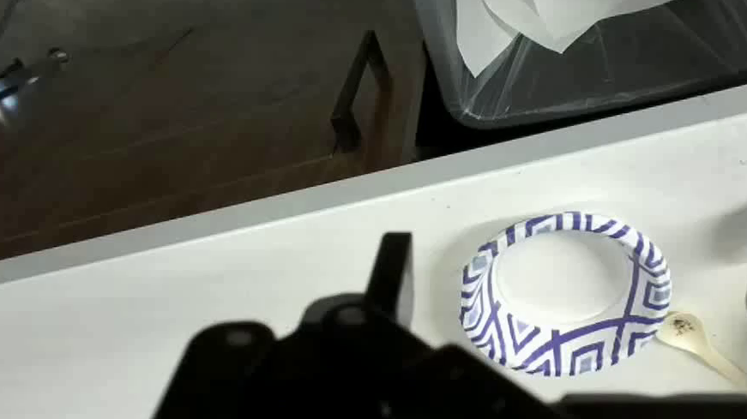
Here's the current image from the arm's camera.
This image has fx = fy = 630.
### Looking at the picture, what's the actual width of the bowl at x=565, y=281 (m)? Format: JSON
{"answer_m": 0.150}

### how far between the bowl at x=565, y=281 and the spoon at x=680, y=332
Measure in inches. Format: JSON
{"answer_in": 4.3}

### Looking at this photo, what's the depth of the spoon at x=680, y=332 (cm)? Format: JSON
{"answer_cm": 50.6}

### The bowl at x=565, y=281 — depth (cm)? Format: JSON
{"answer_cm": 47.9}

